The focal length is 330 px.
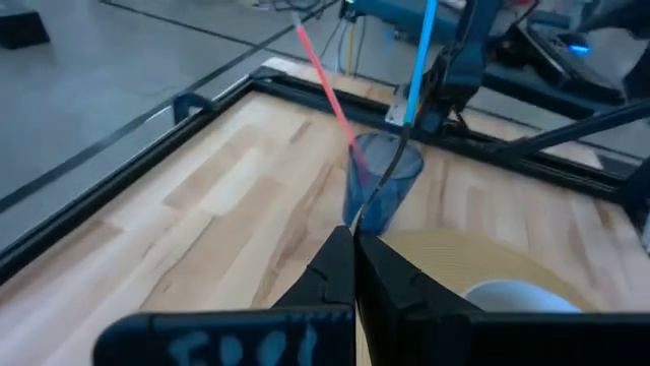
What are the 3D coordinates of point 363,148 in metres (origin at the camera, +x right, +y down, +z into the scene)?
(0.044, -0.047, 0.412)

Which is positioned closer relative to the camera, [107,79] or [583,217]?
[583,217]

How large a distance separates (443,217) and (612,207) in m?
0.331

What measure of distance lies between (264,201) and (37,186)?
1693 millimetres

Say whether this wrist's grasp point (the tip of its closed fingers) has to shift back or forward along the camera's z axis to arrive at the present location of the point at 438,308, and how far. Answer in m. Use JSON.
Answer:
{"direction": "back", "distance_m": 0.051}

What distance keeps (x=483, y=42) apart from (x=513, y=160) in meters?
0.219

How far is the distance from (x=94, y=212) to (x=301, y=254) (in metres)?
0.257

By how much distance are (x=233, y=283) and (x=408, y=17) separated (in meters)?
0.795

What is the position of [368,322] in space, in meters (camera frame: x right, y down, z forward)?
(0.010, 0.035, 0.085)

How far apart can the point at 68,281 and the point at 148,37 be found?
3.272 m

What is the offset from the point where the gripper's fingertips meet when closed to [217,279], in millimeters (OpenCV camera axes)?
(-131, 83, 252)

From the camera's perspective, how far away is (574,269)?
445 mm

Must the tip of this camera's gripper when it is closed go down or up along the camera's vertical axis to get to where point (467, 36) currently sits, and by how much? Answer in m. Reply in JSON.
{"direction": "up", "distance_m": 0.244}

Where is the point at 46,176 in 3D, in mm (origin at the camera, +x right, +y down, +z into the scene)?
(-1388, -48, 1602)

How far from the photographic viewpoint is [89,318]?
311mm

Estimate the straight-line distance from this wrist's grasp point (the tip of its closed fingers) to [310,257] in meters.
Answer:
0.300

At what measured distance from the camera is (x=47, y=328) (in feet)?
0.984

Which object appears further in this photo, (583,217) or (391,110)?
(391,110)

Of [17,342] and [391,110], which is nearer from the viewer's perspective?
[17,342]

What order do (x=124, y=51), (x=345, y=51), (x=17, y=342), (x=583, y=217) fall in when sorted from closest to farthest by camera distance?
(x=17, y=342) < (x=583, y=217) < (x=345, y=51) < (x=124, y=51)

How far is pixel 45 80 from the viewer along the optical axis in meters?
2.207

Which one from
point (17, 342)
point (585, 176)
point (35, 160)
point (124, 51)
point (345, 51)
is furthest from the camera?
point (124, 51)

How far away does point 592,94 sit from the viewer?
2.374ft

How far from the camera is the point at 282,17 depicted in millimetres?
3851

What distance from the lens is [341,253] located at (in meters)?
0.085

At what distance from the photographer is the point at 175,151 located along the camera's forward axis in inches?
19.92

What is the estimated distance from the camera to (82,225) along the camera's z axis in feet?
1.262
